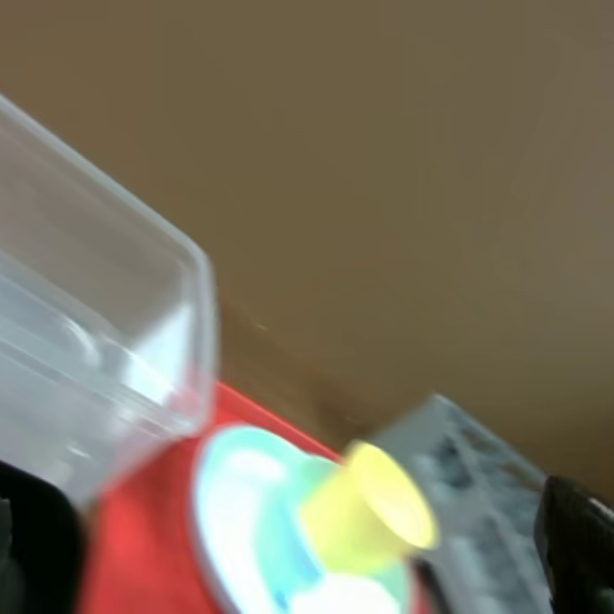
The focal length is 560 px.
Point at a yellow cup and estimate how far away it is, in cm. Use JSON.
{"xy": [364, 514], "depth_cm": 33.0}
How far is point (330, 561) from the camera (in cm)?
33.7
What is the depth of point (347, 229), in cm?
63.2
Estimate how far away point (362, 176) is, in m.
0.602
